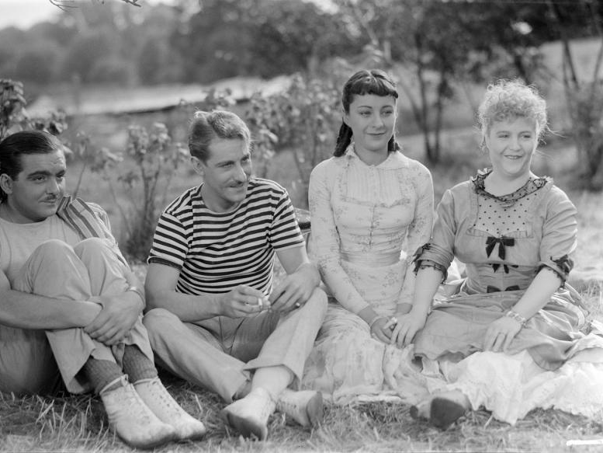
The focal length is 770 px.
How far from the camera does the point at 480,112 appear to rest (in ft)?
9.37

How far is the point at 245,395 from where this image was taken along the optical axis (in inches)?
99.2

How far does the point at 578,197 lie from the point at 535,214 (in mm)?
3774

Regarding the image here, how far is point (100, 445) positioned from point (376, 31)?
645cm

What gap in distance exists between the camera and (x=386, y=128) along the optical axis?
291 centimetres

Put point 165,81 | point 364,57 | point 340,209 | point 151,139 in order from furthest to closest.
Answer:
point 165,81 > point 364,57 > point 151,139 > point 340,209

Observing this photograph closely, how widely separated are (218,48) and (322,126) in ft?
45.2

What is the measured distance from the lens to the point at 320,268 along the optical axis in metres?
2.96

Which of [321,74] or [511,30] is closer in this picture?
[321,74]

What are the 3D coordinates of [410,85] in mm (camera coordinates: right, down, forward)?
(1182, -1518, 8309)

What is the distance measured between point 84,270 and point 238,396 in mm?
658

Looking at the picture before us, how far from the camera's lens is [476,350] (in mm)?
2617

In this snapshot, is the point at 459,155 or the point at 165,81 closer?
the point at 459,155

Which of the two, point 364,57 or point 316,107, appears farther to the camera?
point 364,57

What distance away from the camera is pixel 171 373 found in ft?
9.18

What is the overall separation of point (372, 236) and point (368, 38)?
220 inches

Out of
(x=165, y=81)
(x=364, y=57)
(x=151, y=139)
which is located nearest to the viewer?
(x=151, y=139)

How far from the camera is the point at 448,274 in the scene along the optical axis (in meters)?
3.32

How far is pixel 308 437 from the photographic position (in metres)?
2.39

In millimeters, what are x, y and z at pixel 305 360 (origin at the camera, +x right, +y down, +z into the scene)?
(13, 454, 2613)

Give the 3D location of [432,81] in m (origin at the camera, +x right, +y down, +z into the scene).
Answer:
(1.44, -1.58, 8.44)

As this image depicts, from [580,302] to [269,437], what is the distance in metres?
1.29

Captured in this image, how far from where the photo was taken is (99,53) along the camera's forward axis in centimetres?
2587
